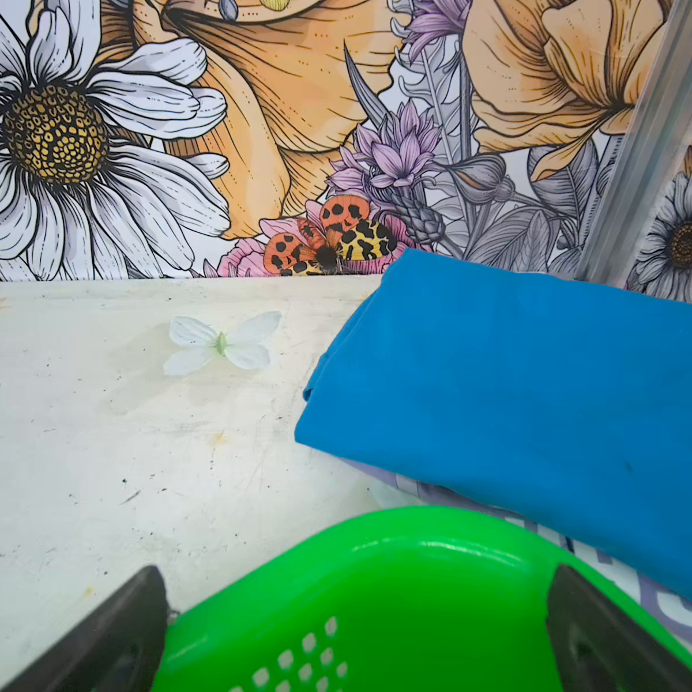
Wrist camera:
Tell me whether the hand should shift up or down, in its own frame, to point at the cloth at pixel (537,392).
down
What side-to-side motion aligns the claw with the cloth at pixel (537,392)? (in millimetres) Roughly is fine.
right 112 mm
